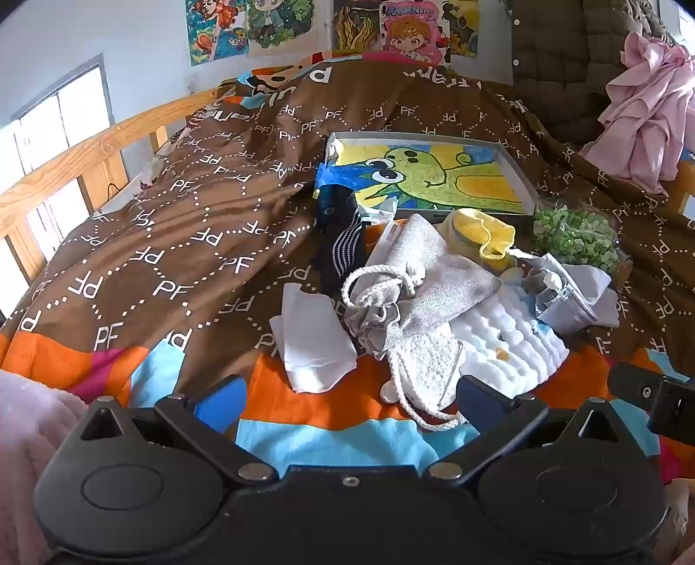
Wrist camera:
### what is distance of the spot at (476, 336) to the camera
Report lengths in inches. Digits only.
10.7

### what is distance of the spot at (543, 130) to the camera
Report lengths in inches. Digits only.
23.9

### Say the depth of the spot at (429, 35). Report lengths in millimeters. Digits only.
839

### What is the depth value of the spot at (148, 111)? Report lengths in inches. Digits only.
21.0

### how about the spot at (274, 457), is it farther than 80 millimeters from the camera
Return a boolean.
true

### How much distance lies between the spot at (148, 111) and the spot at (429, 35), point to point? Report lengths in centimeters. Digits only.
94.1

